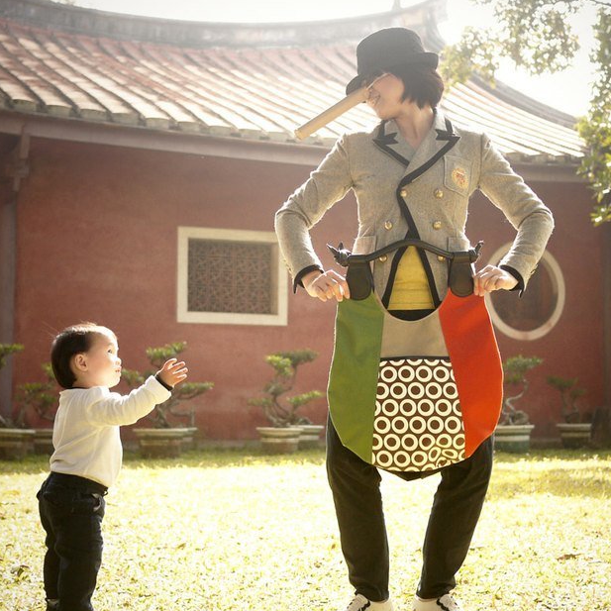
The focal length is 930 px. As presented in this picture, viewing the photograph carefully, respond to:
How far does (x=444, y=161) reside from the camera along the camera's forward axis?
2.81 meters

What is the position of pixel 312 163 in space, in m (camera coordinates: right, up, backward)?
(0.07, 1.46, -9.60)

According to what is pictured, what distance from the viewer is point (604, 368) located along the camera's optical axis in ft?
36.1

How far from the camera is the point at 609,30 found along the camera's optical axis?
28.0 feet

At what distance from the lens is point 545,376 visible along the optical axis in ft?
35.5

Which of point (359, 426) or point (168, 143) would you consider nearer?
point (359, 426)

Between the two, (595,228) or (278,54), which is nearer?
(595,228)

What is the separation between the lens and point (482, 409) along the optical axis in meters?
2.64

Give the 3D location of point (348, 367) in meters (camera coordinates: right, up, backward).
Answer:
(0.12, -0.18, -2.70)

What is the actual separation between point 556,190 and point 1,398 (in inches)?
257

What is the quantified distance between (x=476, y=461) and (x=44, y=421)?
7.02 meters

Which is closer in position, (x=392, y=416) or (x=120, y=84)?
(x=392, y=416)

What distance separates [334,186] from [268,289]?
23.6ft

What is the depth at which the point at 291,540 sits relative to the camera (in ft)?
14.3

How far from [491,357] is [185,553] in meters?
1.97

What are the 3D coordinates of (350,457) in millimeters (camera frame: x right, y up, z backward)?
(131, -446, -2735)

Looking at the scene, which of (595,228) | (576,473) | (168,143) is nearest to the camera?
(576,473)

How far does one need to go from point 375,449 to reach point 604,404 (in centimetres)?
900

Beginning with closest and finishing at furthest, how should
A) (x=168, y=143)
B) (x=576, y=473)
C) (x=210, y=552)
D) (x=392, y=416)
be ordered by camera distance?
(x=392, y=416), (x=210, y=552), (x=576, y=473), (x=168, y=143)

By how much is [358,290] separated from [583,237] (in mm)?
8906

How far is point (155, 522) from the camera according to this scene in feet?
15.9

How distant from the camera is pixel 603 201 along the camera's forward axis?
10.9 metres

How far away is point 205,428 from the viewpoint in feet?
31.8
